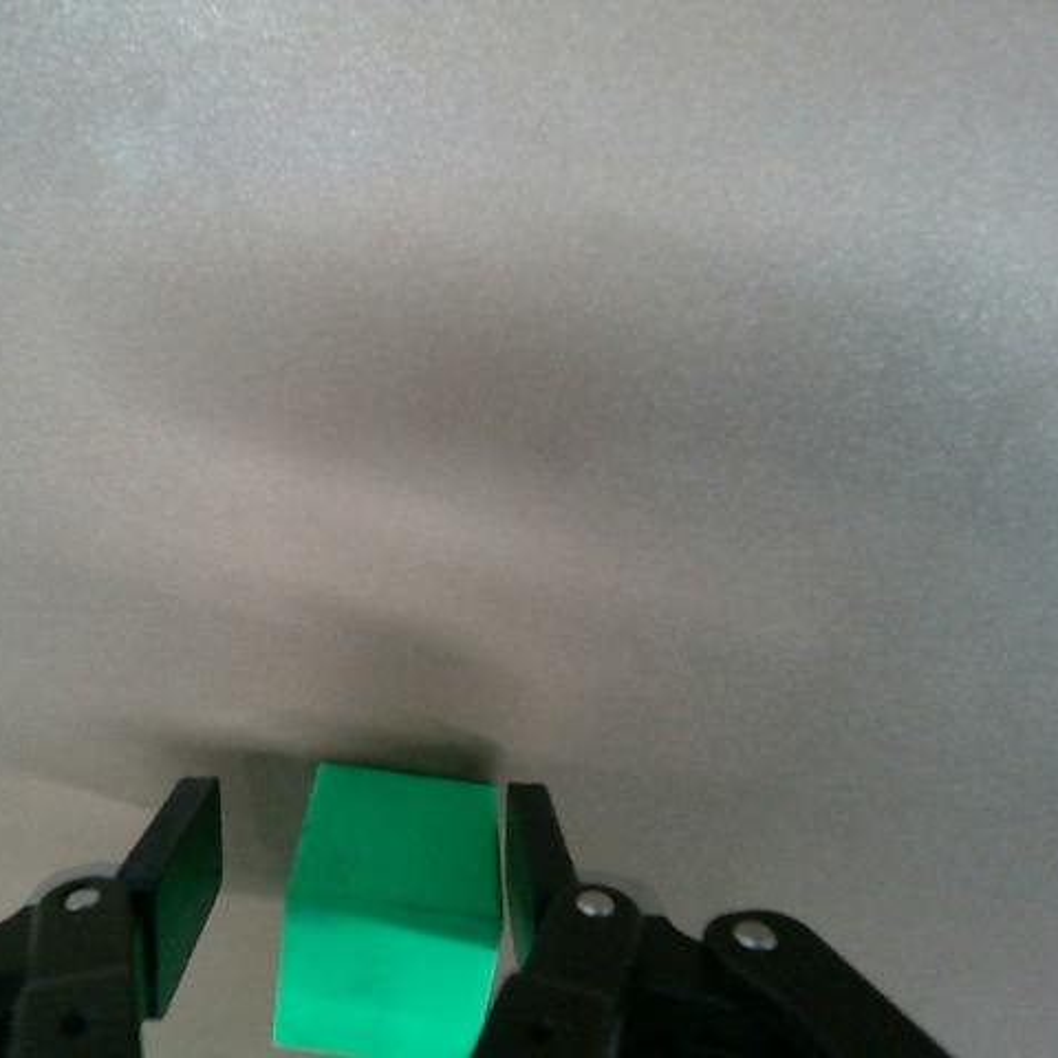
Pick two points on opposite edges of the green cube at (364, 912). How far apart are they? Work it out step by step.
True span ≈ 3.3 cm
Opposite edges: (285, 903), (501, 930)
Span in the image = √((501 - 285)² + (930 - 903)²) = 218 px
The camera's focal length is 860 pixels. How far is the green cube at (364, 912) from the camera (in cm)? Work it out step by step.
Distance = focal length × true span / span in the image = 860 × 3.3 / 218 = 13.0 cm
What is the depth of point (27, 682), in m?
0.157
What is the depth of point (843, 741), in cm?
14.8
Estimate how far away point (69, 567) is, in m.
0.148
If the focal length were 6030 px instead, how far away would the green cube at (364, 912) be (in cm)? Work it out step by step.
Distance = focal length × true span / span in the image = 6030 × 3.3 / 218 = 91.3 cm
